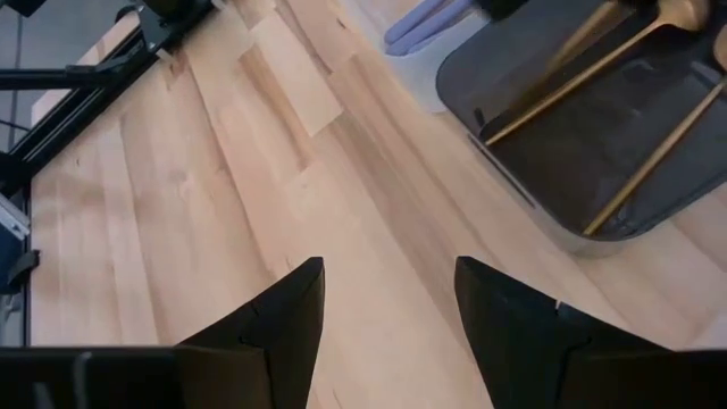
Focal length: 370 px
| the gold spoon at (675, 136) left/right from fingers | 18.7 centimeters to the right |
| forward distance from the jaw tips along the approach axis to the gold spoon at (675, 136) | 13.4 centimeters |
